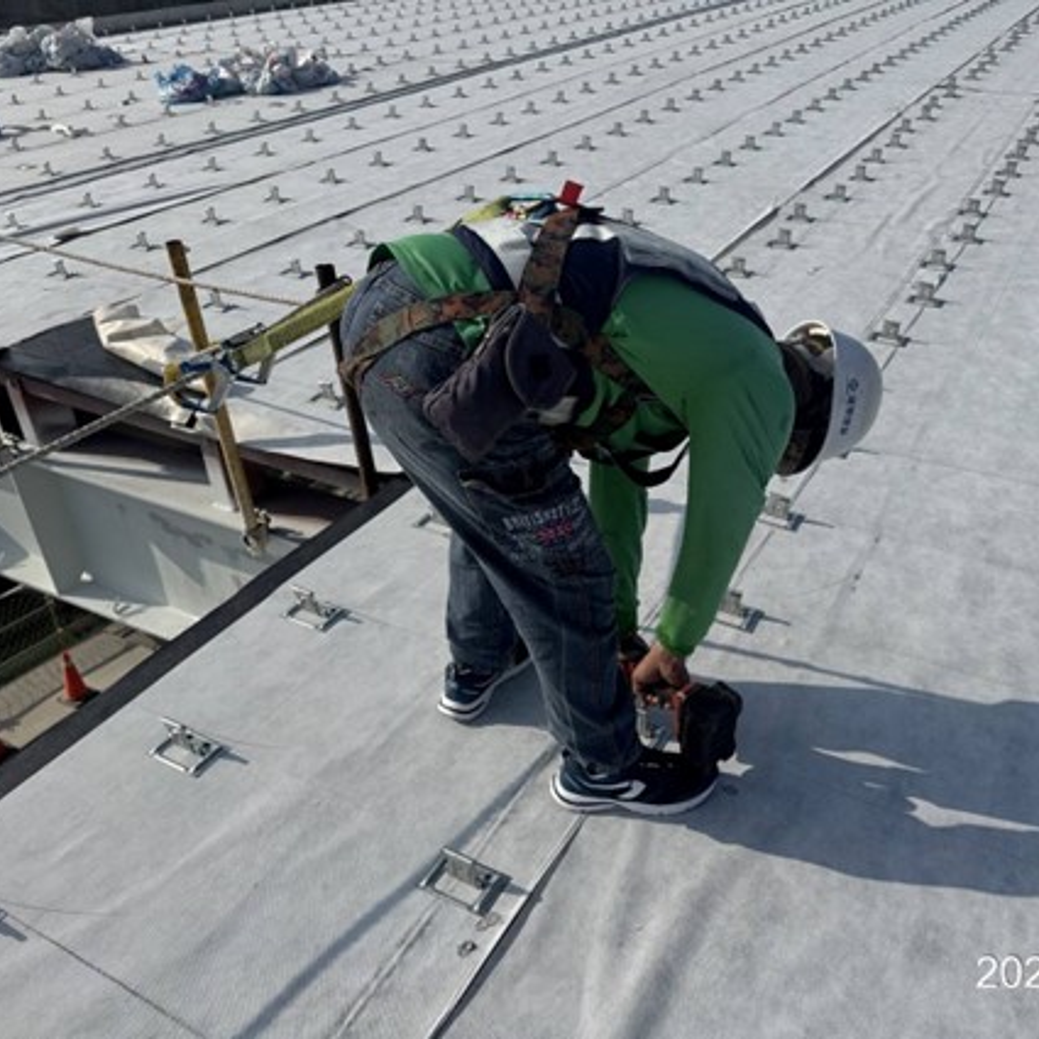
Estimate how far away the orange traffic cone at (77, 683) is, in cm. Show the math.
Edge pixels: (62, 653), (93, 697)
Real size ~ 36.2 cm
Apparent size = sqrt((93 - 62)**2 + (697 - 653)**2) = 54 px
Focal length ~ 980 px
Distance = focal length * real size / apparent size = 980 * 36.2 / 54 = 657.0 cm
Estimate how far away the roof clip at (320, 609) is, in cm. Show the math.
Edge pixels: (290, 589), (347, 618)
Real size ~ 22.1 cm
Apparent size = sqrt((347 - 290)**2 + (618 - 589)**2) = 64 px
Distance = focal length * real size / apparent size = 980 * 22.1 / 64 = 338.4 cm
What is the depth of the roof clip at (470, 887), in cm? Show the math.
Edge pixels: (432, 865), (499, 898)
Real size ~ 18.4 cm
Apparent size = sqrt((499 - 432)**2 + (898 - 865)**2) = 75 px
Distance = focal length * real size / apparent size = 980 * 18.4 / 75 = 240.4 cm
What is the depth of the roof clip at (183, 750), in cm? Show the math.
Edge pixels: (161, 720), (223, 752)
Real size ~ 20.3 cm
Apparent size = sqrt((223 - 161)**2 + (752 - 720)**2) = 70 px
Distance = focal length * real size / apparent size = 980 * 20.3 / 70 = 284.2 cm
